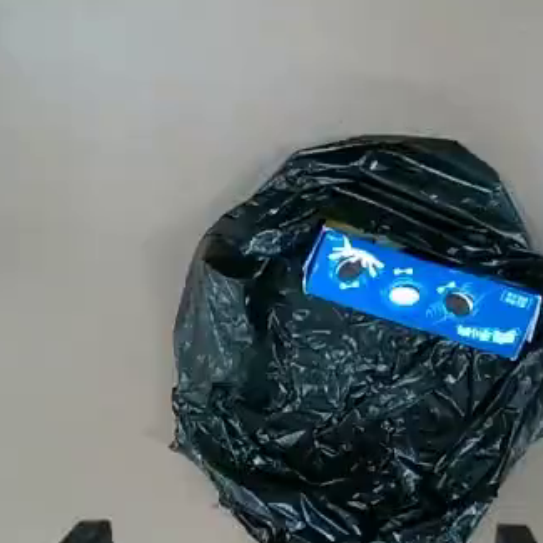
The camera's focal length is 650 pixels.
Operator: What would you say the width of the wrinkled black bag is (centimeters)?
Robot: 33.6
Operator: In this picture, how far from the camera is the wrinkled black bag (centimeters)?
Robot: 58.3
